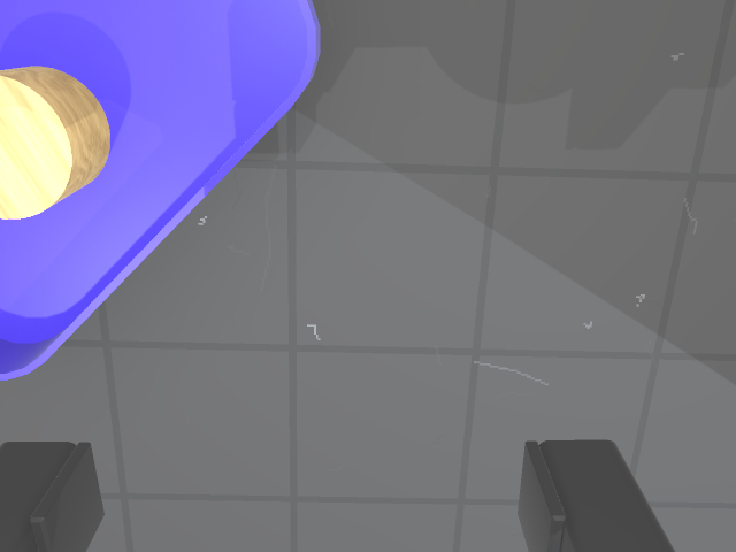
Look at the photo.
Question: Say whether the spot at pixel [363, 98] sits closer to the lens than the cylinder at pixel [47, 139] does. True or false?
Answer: False

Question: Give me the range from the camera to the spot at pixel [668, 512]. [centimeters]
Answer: About 24.1 cm

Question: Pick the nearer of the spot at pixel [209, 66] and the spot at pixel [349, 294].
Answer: The spot at pixel [209, 66]

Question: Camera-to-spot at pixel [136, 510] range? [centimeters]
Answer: About 23.6 cm

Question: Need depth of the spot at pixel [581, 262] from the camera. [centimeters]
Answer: About 20.7 cm

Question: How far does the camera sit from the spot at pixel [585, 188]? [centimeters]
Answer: About 19.8 cm

